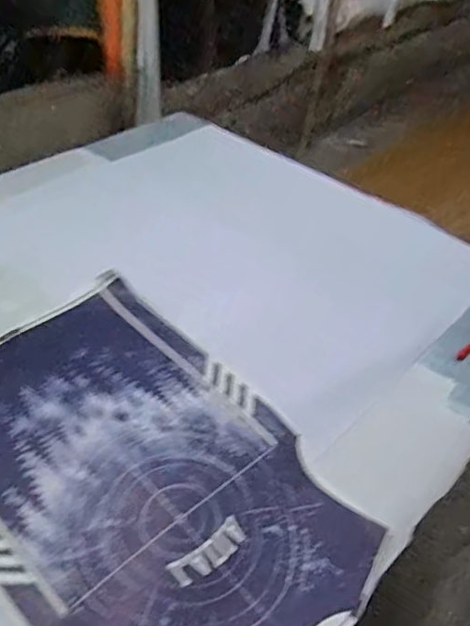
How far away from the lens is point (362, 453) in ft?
2.950

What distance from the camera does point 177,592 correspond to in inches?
26.76

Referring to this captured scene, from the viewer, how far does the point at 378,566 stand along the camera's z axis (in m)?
0.742

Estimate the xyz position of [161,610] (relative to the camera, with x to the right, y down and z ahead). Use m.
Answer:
(-0.094, 0.386, 0.658)

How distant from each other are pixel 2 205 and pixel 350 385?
87.0 cm

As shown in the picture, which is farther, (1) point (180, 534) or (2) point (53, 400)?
(2) point (53, 400)

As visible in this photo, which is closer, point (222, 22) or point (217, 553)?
point (217, 553)

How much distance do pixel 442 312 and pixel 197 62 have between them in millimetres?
1961

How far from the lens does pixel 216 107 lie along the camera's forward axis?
2.797 m

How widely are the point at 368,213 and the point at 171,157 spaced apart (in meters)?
0.495

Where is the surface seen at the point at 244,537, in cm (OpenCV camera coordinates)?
(1.5, 32.1, 75.1)

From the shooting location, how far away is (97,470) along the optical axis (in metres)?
0.796

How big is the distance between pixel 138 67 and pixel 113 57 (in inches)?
3.52

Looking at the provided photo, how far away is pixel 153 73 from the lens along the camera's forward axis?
82.00 inches

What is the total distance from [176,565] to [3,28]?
1.816 m

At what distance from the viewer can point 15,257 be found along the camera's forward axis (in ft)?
3.848

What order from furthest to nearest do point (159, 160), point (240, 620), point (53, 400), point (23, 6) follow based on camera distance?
point (23, 6)
point (159, 160)
point (53, 400)
point (240, 620)

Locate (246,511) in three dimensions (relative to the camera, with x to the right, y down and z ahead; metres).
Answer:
(0.017, 0.292, 0.778)

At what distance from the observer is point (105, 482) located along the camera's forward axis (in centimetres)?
78.3

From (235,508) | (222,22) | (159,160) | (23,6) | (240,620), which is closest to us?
(240,620)

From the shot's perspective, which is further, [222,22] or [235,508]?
[222,22]

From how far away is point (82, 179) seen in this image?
1383 millimetres

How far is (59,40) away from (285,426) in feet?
5.379
